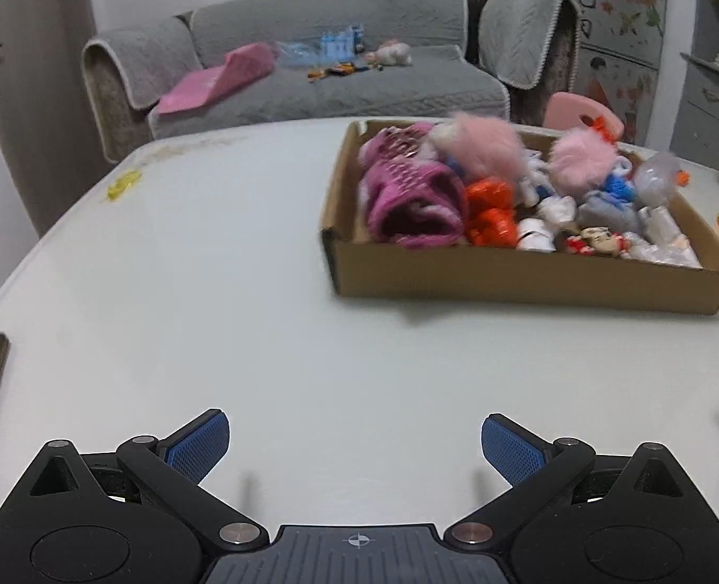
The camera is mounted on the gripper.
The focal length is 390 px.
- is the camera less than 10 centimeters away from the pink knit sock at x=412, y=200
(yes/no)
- No.
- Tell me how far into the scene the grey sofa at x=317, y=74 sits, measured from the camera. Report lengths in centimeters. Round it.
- 116 centimeters.
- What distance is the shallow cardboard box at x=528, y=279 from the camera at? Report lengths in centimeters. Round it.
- 23 centimeters.
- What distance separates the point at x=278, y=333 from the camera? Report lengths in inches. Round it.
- 10 inches.
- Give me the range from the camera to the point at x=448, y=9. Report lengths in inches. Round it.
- 51 inches.
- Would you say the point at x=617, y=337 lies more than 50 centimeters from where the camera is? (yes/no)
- No.
